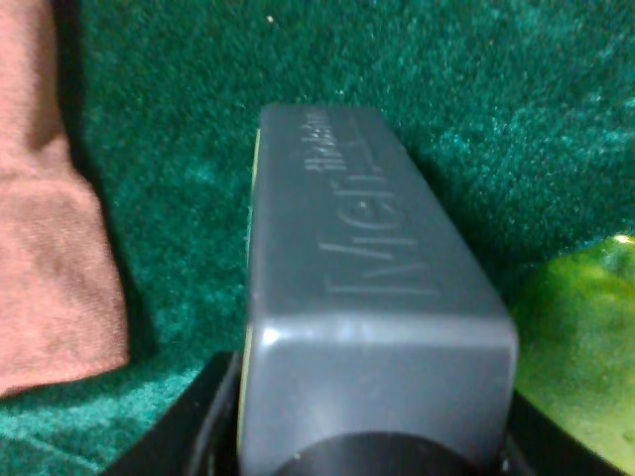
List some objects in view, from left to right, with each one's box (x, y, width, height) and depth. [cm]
pink cloth: [0, 0, 128, 398]; 21.1 cm
green lime: [510, 235, 125, 239]; 17.0 cm

